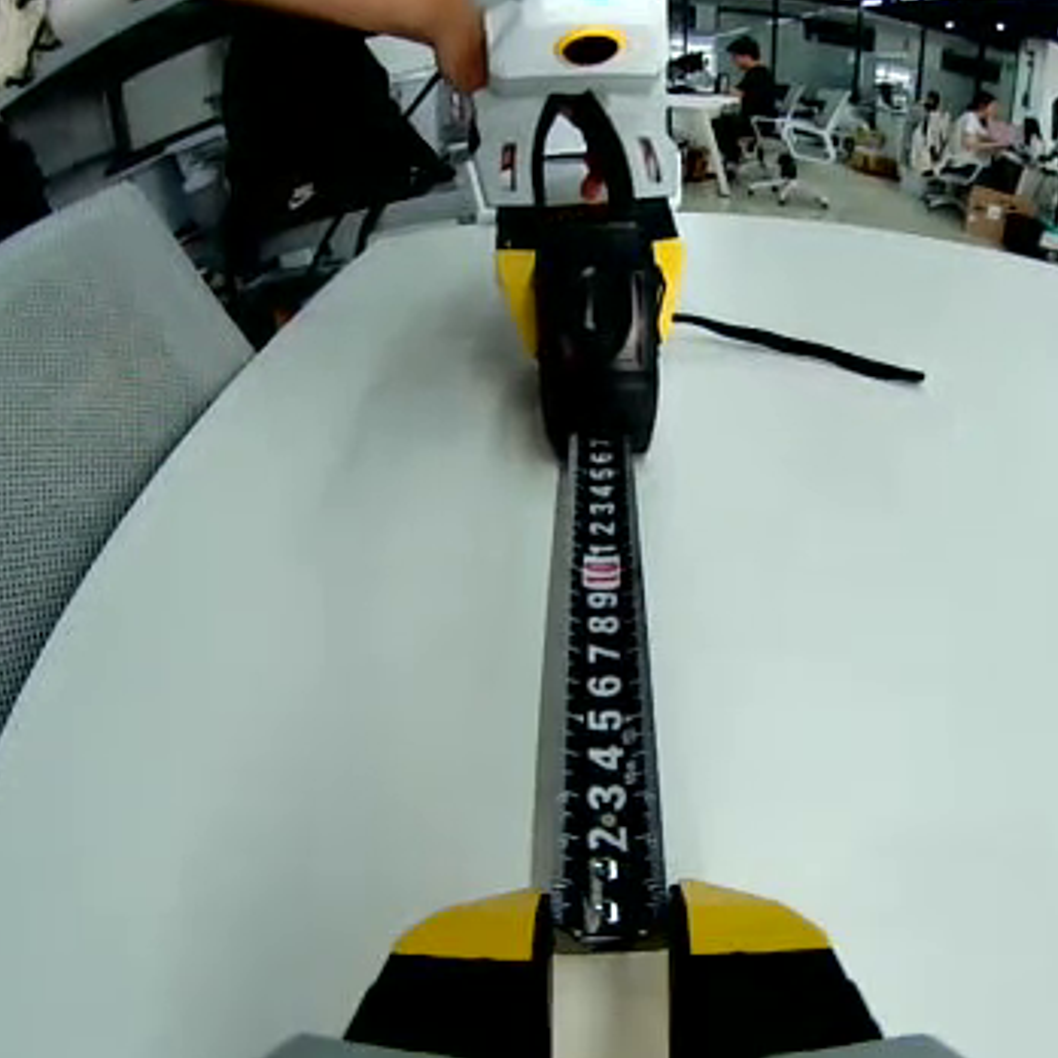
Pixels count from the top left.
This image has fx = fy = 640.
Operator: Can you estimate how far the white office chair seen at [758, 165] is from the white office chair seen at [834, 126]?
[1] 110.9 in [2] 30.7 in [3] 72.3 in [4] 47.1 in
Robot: 2
